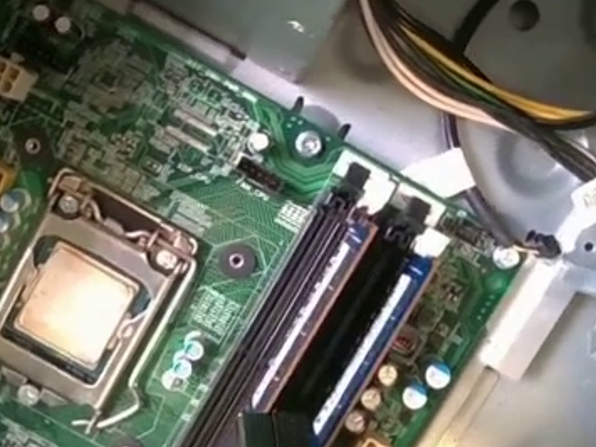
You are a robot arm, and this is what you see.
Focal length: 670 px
distance from point 98,175 to the processor socket located at 81,305 is roughly 42 mm
In this image, the depth of point 98,175 is roughly 208 mm.
Relative to the camera, the processor socket located at 81,305 sits at a depth of 205 mm.
The range from the camera to point 172,333 is 214 mm.
